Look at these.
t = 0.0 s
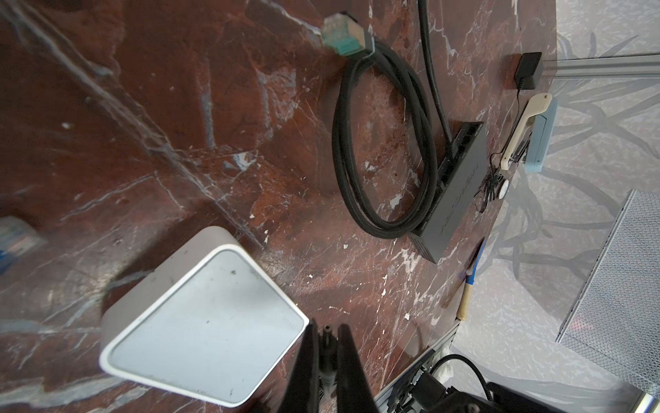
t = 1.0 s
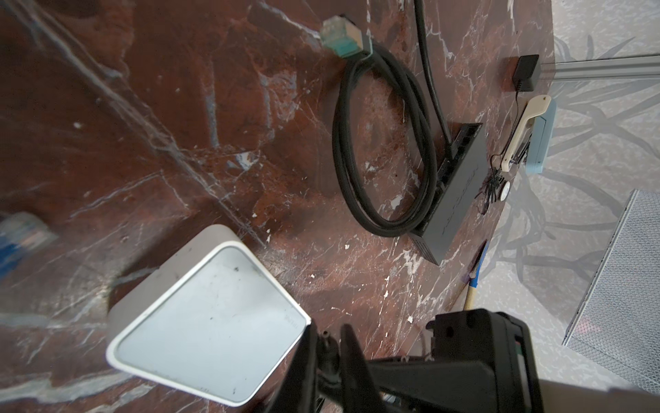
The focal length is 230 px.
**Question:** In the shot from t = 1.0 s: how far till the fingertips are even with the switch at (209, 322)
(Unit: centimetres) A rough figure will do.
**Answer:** Approximately 2cm.

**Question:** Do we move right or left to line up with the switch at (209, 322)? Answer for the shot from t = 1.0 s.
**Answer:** Confirmed: left.

